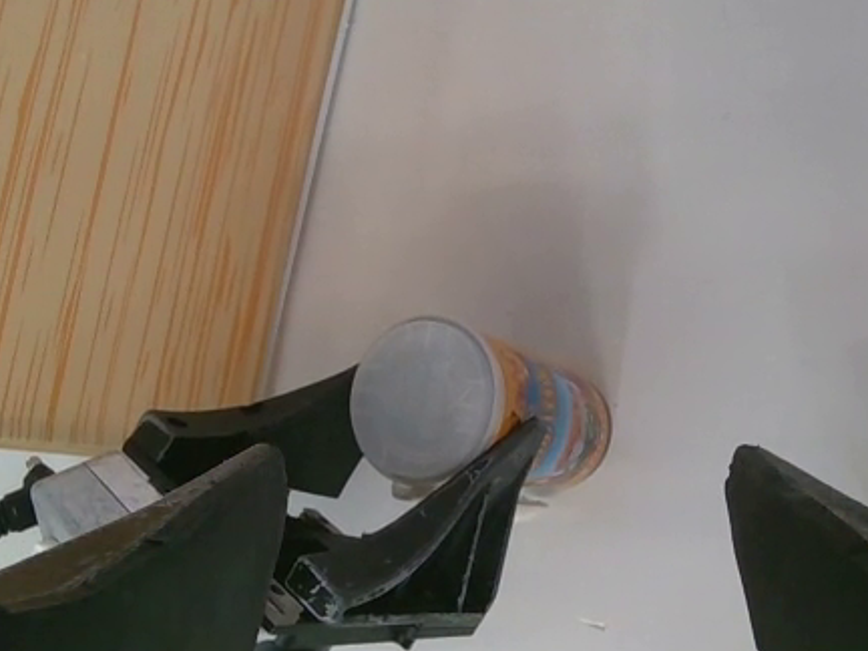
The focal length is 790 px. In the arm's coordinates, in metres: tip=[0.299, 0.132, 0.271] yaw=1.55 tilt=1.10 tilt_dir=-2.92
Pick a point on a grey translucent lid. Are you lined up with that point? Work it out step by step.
Grey translucent lid: pixel (430, 386)
Going straight down, the gripper lands at: (732, 481)
Gap right in the picture ≈ -0.089 m
Gap up in the picture ≈ 0.034 m
Picture right, in the arm's axes = (cos(yaw), sin(yaw)) = (cos(1.55), sin(1.55)) = (0.021, 1.000)
Picture up, in the arm's axes = (-sin(yaw), cos(yaw)) = (-1.000, 0.021)
Move = gap right × picture right + gap up × picture up = -0.089 × (0.021, 1.000) + 0.034 × (-1.000, 0.021) = (-0.036, -0.088) m
New position = tip + move = (0.299, 0.132) + (-0.036, -0.088) = (0.263, 0.044) m
Length of the move = √((-0.036)² + (-0.088)²) = 0.095 m
Lined up (within 0.02 m)? 0.095 ≥ 0.02, so no
